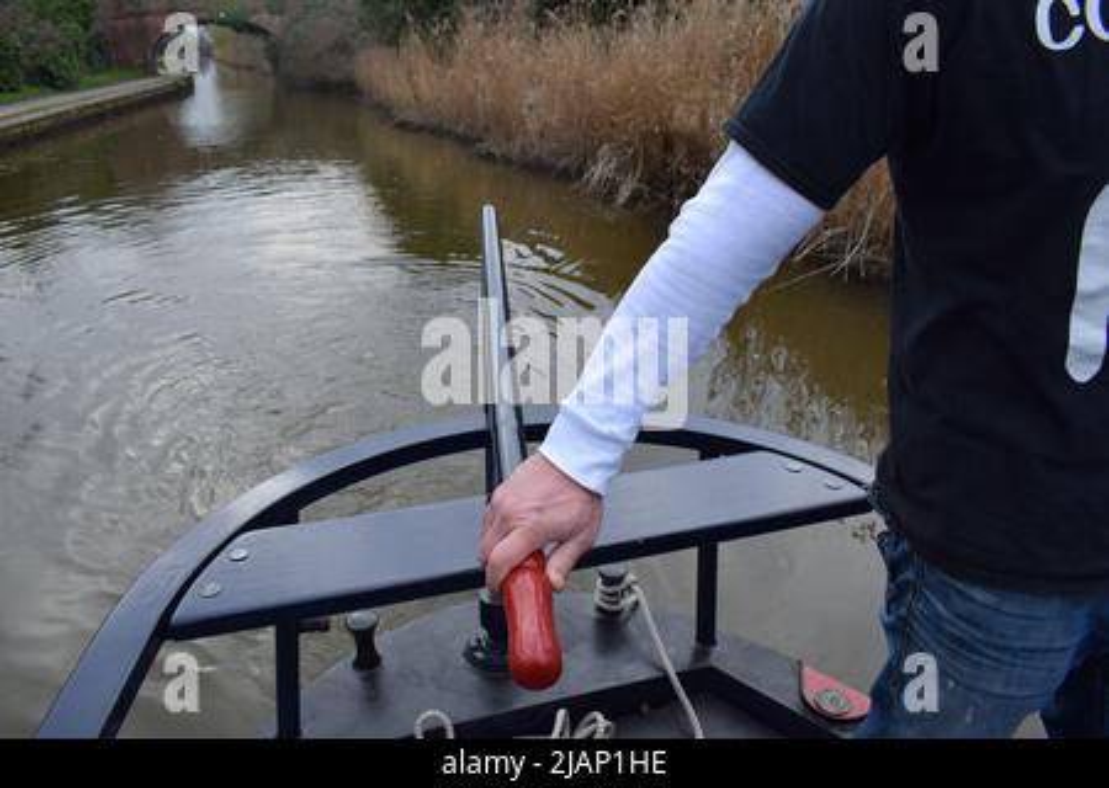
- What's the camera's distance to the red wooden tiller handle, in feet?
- 5.6 feet
